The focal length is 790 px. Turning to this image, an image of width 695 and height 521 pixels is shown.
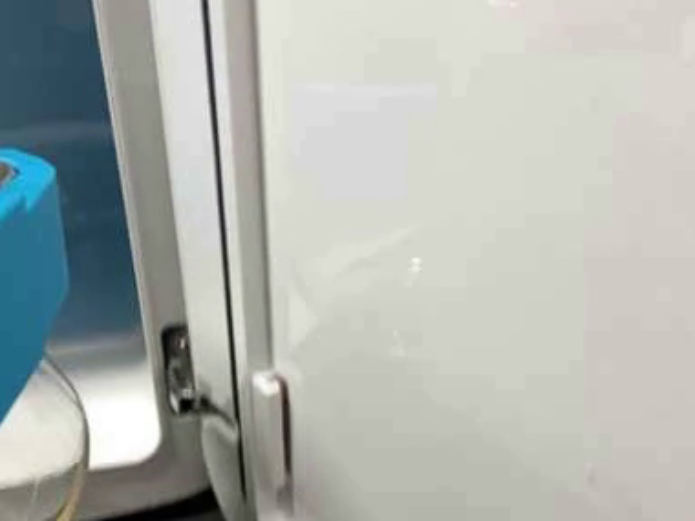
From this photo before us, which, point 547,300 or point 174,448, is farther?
point 174,448

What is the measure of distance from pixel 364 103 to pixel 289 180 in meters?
0.03

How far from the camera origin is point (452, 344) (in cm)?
15.1

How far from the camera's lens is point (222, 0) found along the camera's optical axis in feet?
0.56

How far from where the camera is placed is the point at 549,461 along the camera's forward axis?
14.1cm

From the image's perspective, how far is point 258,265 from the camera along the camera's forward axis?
0.646ft

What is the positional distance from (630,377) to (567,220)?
2.5 centimetres

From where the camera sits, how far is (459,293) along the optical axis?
0.480 ft

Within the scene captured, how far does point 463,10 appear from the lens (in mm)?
128

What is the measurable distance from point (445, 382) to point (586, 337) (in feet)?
0.12

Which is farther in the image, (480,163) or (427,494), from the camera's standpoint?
(427,494)

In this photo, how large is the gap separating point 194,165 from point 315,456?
8.2cm

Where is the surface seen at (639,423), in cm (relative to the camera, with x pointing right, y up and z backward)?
(4.3, -2.5, -12.4)

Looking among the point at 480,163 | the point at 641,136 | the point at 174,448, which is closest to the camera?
the point at 641,136

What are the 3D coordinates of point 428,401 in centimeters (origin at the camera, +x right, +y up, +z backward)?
(1.6, -2.9, -16.2)

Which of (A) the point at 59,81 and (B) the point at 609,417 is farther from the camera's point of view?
(A) the point at 59,81

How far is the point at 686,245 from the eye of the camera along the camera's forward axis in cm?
11.1

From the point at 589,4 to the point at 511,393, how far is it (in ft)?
0.21

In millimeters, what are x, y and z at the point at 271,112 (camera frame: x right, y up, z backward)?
(-17, 32, -176)

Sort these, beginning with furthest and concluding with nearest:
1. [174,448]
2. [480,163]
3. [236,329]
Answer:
[174,448] > [236,329] > [480,163]

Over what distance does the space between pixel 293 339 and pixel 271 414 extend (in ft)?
0.08

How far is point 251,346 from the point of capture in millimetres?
205

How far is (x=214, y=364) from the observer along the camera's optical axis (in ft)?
0.74
